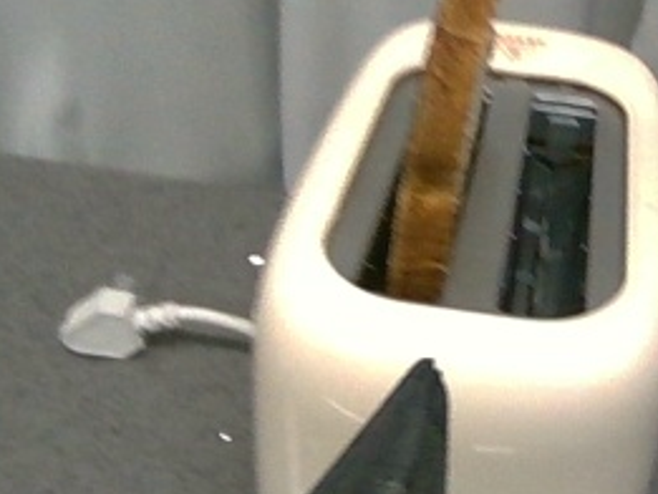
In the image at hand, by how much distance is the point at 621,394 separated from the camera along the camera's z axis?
26.6 centimetres

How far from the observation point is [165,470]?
0.448 meters

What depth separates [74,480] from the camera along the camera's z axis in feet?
1.463

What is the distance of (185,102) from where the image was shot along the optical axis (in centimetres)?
61.5

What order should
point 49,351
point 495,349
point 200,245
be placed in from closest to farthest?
point 495,349
point 49,351
point 200,245

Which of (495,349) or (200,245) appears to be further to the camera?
(200,245)

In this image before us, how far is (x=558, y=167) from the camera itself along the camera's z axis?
390mm

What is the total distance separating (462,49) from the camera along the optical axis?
0.263 m

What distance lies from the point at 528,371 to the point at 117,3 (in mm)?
402

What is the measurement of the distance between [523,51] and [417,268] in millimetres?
153

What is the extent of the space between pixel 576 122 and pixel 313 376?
0.161 m

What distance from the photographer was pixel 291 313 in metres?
0.286

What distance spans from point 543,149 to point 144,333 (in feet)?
0.732

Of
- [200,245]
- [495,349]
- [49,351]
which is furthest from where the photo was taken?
[200,245]

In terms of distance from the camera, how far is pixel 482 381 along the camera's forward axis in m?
0.266

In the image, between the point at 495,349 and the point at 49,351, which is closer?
the point at 495,349

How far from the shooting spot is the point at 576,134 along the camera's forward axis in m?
0.381

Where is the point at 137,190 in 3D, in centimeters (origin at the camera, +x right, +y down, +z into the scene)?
(-11.2, -3.5, 62.8)

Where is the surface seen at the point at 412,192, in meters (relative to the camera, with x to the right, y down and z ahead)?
(0.023, -0.015, 0.272)

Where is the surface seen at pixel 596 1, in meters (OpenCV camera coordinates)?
(0.142, -0.131, 0.518)

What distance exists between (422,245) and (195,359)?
0.812 feet

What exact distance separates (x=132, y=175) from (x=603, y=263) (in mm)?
403
